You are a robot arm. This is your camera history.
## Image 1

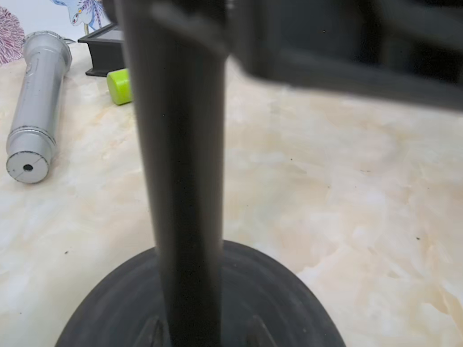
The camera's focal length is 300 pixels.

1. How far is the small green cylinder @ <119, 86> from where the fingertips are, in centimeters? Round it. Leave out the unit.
25
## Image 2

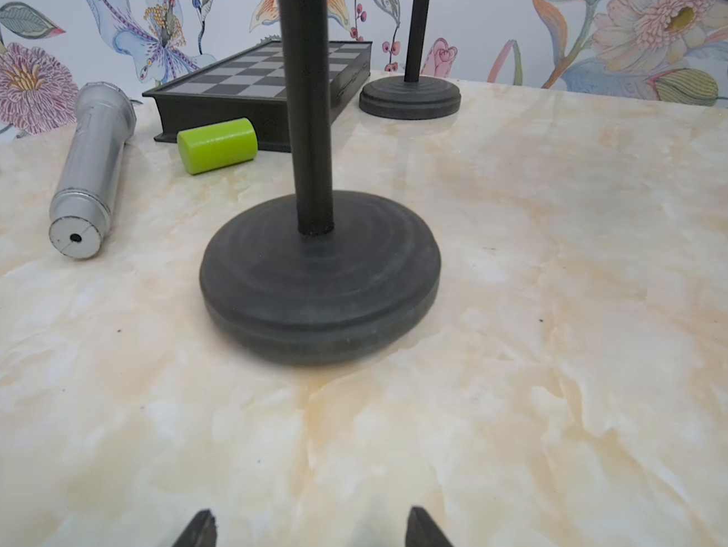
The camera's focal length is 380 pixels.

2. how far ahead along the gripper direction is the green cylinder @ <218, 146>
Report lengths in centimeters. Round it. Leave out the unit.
26
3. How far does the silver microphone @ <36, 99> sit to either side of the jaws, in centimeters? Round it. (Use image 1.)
left 14
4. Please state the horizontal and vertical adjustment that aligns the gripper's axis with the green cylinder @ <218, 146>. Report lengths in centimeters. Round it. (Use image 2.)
left 8, then up 7
